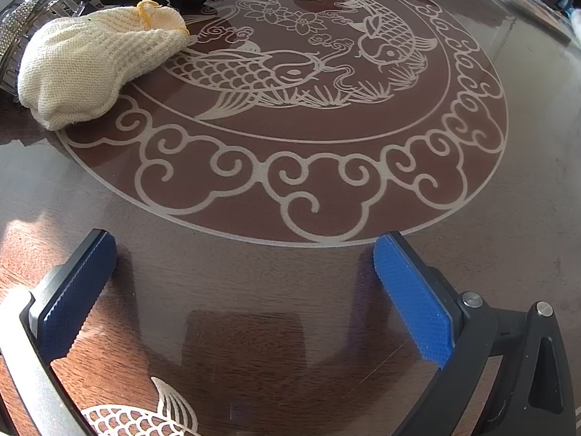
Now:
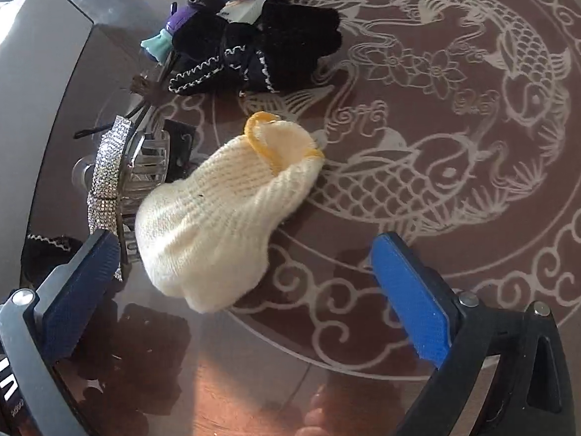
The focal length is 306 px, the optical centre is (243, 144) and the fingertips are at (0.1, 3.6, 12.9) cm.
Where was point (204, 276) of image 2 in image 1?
[65, 63]
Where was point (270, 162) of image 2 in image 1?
[147, 24]
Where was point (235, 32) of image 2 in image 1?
out of view
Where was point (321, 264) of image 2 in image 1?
[162, 113]
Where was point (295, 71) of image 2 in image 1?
out of view
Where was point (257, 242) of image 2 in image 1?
[116, 63]
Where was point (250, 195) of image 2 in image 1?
[124, 32]
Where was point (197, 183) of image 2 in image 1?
[89, 16]
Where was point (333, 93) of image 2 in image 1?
[213, 19]
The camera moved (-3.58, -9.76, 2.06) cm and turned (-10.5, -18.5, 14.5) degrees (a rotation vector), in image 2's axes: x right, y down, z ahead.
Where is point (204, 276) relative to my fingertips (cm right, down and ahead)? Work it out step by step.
In image 1: (65, 63)
Lens distortion: large, but it mostly cancels out here
With the camera's turn undone = (65, 63) rotated by (10.5, 18.5, -14.5) degrees = (154, 48)
Shift in y = 48 − 276 = -228 px
Pixels from centre = 48 − 144 = -96 px
Depth = (focal length × move down − pixels from centre × move ahead) / shift = (306 × (-9.76) − (-96) × 2.06) / (-228) = (-2986.56 − (-197.76)) / (-228) = -2788.8 / (-228) = 12.2 cm
Right of the camera ≈ -1.7 cm
Down from the camera ≈ 5.7 cm
From the fingertips = (right, down, depth) − fingertips = (-1.7, 5.7, 12.2) − (0.1, 3.6, 12.9) = (-1.8, 2.1, -0.7) cm
Would the fingertips close on that exact spot? maybe
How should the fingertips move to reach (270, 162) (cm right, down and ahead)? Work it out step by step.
In image 1: (147, 24)
Lens distortion: large, but it mostly cancels out here
With the camera's turn undone = (147, 24) rotated by (10.5, 18.5, -14.5) degrees = (210, -19)
Shift in y = -19 − 162 = -181 px
Pixels from centre = -19 − 144 = -163 px
Depth = (focal length × move down − pixels from centre × move ahead) / shift = (306 × (-9.76) − (-163) × 2.06) / (-181) = (-2986.56 − (-335.78)) / (-181) = -2650.78 / (-181) = 14.6 cm
Right of the camera = (x − centre x) × depth / focal length = (270 − 243) × 14.6 / 306 = 1.3 cm
Down from the camera = (y − centre y) × depth / focal length = (162 − 144) × 14.6 / 306 = 0.9 cm
From the fingertips = (right, down, depth) − fingertips = (1.3, 0.9, 14.6) − (0.1, 3.6, 12.9) = (1.2, -2.7, 1.7) cm
Would the fingertips close on that exact spot? no
